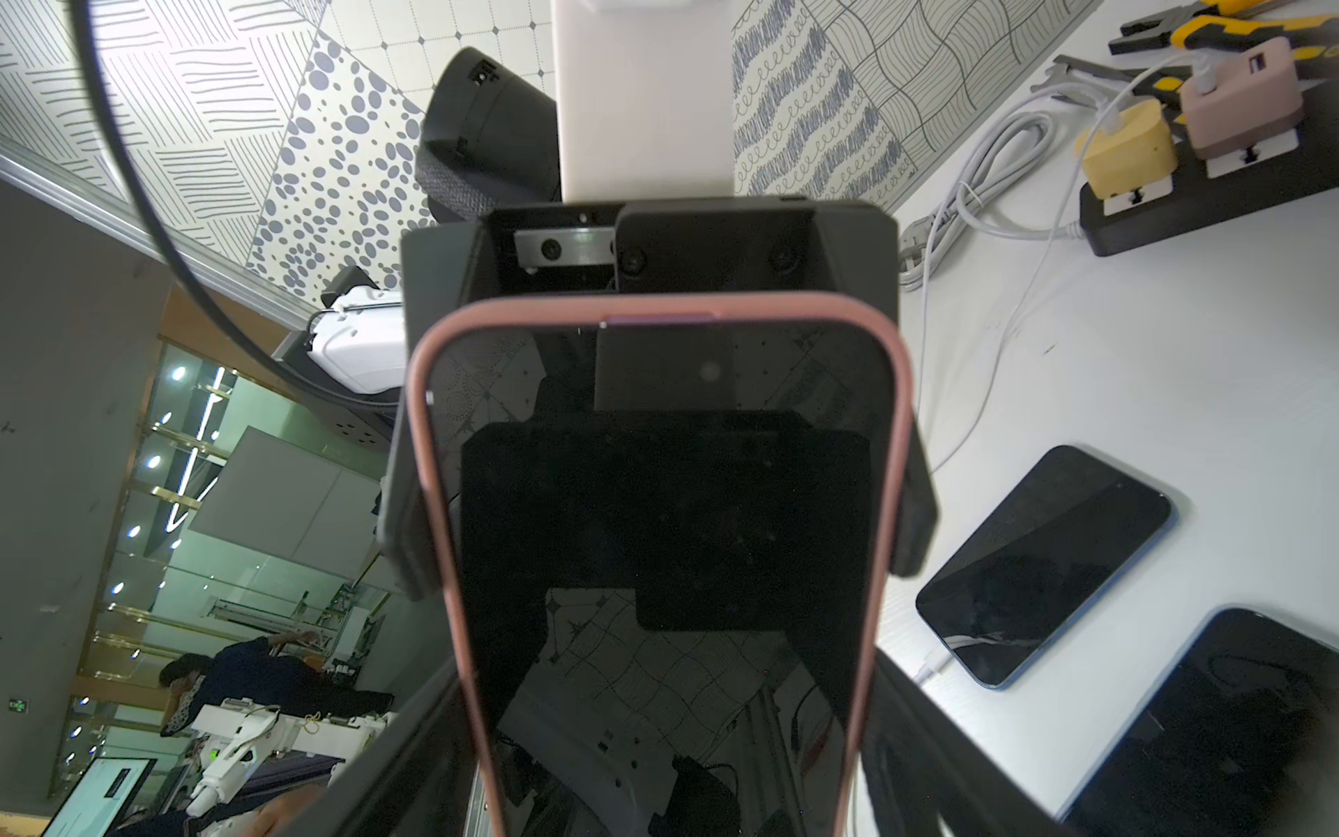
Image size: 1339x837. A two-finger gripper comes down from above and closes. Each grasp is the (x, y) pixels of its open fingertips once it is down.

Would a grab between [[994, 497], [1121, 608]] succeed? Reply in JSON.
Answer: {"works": true}

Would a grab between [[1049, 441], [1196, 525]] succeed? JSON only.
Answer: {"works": false, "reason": "off_balance"}

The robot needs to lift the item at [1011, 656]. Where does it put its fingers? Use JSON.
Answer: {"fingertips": [[981, 517], [1110, 612]]}

